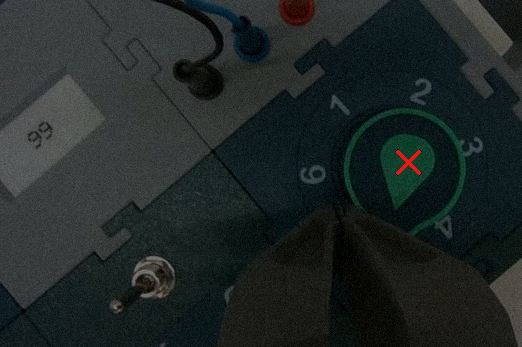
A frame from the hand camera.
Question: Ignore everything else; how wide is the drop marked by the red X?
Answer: 1.7cm.

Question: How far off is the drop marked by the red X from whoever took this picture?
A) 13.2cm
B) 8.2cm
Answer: A

